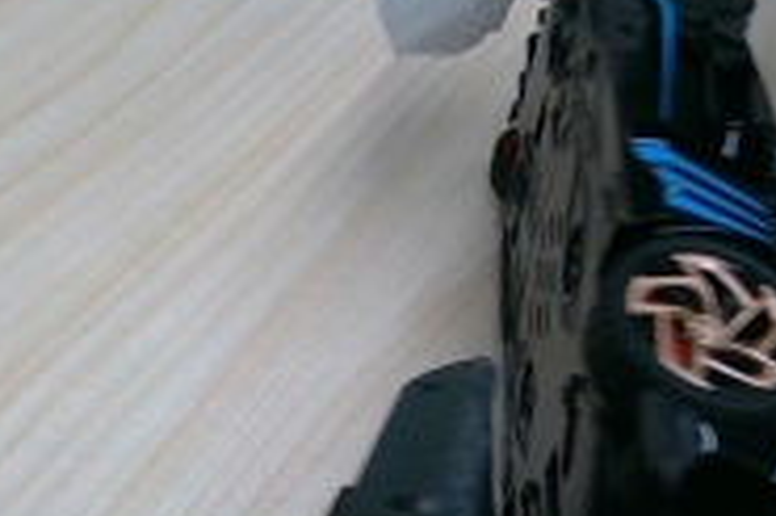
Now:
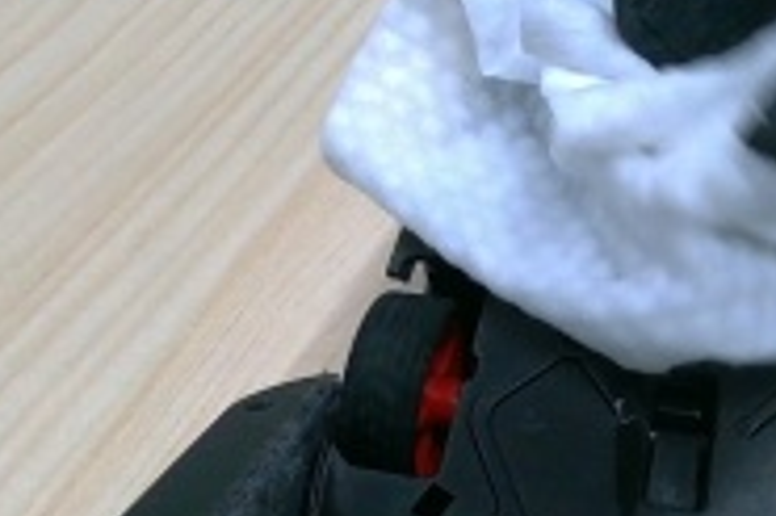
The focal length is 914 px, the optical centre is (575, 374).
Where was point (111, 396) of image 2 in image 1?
[163, 414]
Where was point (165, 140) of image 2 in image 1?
[201, 189]
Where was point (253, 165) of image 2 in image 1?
[286, 219]
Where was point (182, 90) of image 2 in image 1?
[214, 145]
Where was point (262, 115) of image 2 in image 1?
[291, 176]
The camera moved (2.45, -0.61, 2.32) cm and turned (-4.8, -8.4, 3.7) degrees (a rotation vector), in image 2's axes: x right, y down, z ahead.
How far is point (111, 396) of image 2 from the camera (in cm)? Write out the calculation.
Same point in image 1: (163, 414)
Lens distortion: small
Without the rotation = (163, 414) rotated by (4.8, 8.4, -3.7) degrees = (316, 358)
Parallax in x = 316 − 111 = 205 px
Pixels from centre = 316 − 575 = -259 px
Depth = (focal length × move right − pixels from centre × move ahead) / parallax = (914 × 2.45 − (-259) × 2.32) / 205 = (2239.3 − (-600.88)) / 205 = 2840.18 / 205 = 13.9 cm
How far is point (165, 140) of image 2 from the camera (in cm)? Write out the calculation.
Same point in image 1: (201, 189)
Lens distortion: small
Without the rotation = (201, 189) rotated by (4.8, 8.4, -3.7) degrees = (331, 139)
Parallax in x = 331 − 165 = 166 px
Pixels from centre = 331 − 575 = -244 px
Depth = (focal length × move right − pixels from centre × move ahead) / parallax = (914 × 2.45 − (-244) × 2.32) / 166 = (2239.3 − (-566.08)) / 166 = 2805.38 / 166 = 16.9 cm
